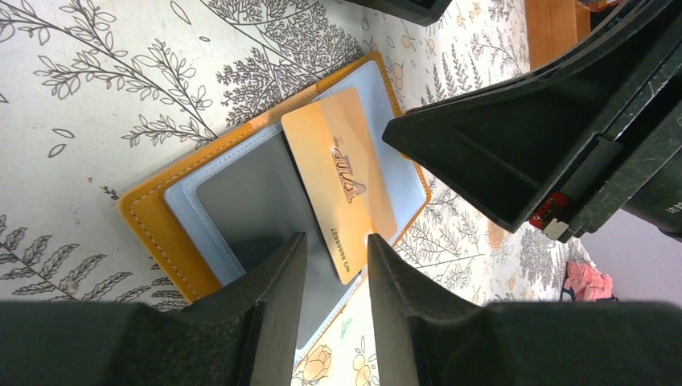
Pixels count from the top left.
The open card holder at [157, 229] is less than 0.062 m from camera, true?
No
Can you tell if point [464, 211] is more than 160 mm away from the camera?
Yes
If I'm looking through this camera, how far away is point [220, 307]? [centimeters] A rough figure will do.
Somewhere near 7 cm.
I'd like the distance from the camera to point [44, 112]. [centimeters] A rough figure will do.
The camera is 10 cm from point [44, 112].
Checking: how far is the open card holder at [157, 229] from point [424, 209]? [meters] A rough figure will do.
About 0.17 m apart.
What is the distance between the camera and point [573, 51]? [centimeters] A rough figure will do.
Approximately 16 cm.
